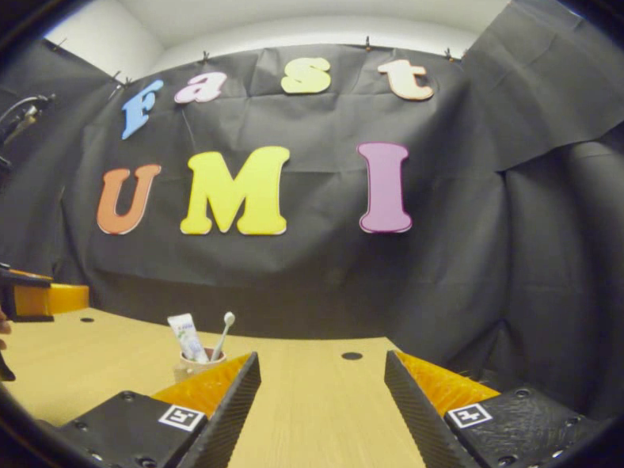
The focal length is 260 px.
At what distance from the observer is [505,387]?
0.500 metres

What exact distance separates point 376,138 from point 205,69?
93.4cm

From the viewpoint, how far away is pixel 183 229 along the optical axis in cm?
77.8

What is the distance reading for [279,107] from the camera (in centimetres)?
82.7

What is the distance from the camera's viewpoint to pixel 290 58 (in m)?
0.852

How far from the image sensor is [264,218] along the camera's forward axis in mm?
757

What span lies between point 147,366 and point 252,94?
42.12 inches

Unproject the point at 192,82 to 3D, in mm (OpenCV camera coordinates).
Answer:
(-572, -809, 880)

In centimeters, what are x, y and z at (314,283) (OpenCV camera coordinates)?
(0.8, 16.4, 73.2)

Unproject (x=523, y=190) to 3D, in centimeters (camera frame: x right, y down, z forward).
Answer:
(67.6, -16.8, 58.6)

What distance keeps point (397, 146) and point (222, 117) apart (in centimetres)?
64.9

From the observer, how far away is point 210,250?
757mm

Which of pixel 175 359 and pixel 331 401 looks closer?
pixel 331 401

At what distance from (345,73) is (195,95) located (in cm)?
65.1

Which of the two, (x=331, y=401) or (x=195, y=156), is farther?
(x=195, y=156)

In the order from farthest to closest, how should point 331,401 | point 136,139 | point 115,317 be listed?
point 136,139 > point 115,317 > point 331,401

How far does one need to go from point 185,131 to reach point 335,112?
1.910ft

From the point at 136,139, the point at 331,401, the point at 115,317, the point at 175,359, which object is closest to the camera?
the point at 331,401

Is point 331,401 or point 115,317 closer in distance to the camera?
point 331,401

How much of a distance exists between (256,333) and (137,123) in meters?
1.152

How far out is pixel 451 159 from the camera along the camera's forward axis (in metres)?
0.726

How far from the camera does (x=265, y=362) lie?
1.770 feet

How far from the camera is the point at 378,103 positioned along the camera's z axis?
2.637 ft
